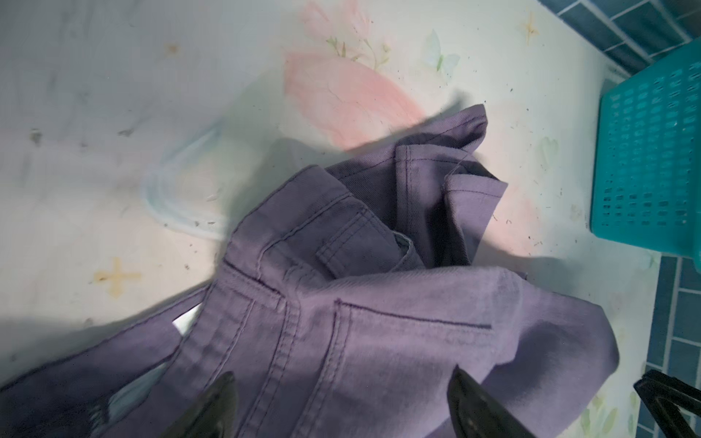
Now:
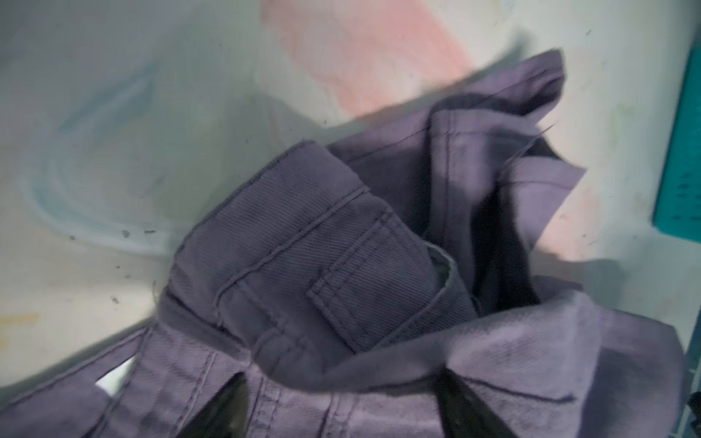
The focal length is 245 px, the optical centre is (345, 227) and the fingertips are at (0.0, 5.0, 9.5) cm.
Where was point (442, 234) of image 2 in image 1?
[406, 227]
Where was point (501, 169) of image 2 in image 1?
[442, 182]
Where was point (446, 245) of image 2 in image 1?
[409, 234]
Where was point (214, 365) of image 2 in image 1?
[252, 312]
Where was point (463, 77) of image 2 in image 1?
[419, 122]
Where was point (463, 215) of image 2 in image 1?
[419, 214]
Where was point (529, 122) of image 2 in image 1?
[464, 151]
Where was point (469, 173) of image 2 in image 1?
[422, 186]
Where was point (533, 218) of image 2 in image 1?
[470, 216]
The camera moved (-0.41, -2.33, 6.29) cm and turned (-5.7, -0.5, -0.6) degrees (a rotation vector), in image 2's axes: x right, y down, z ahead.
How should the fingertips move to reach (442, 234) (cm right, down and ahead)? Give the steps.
Match in image 1: (406, 227)
Lens distortion: small
With the camera's turn undone = (406, 227) rotated by (5.7, 0.5, 0.6) degrees = (409, 203)
Shift in x = 409 - 442 = -33 px
Pixels from centre = 409 - 345 = 64 px
Depth = (focal length * move right - pixels from centre * move ahead) / shift = (245 * (-0.41) - 64 * 6.29) / (-33) = (-100.45 - 402.56) / (-33) = -503.01 / (-33) = 15.2 cm
Right of the camera = (x - centre x) * depth / focal length = (442 - 345) * 15.2 / 245 = 6.0 cm
Down from the camera = (y - centre y) * depth / focal length = (234 - 227) * 15.2 / 245 = 0.4 cm
Offset = (right, down, depth) - fingertips = (6.0, 0.4, 15.2) - (0.0, 5.0, 9.5) = (6.0, -4.6, 5.7) cm
Between the fingers? no
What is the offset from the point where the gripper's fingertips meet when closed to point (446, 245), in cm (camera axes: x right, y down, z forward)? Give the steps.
Match in image 1: (409, 234)
Lens distortion: small
With the camera's turn undone = (409, 234) rotated by (5.7, 0.5, 0.6) degrees = (411, 210)
Shift in x = 411 - 446 = -35 px
Pixels from centre = 411 - 345 = 66 px
Depth = (focal length * move right - pixels from centre * move ahead) / shift = (245 * (-0.41) - 66 * 6.29) / (-35) = (-100.45 - 415.14) / (-35) = -515.59 / (-35) = 14.7 cm
Right of the camera = (x - centre x) * depth / focal length = (446 - 345) * 14.7 / 245 = 6.1 cm
Down from the camera = (y - centre y) * depth / focal length = (245 - 227) * 14.7 / 245 = 1.1 cm
Offset = (right, down, depth) - fingertips = (6.1, 1.1, 14.7) - (0.0, 5.0, 9.5) = (6.1, -3.9, 5.2) cm
Between the fingers? no
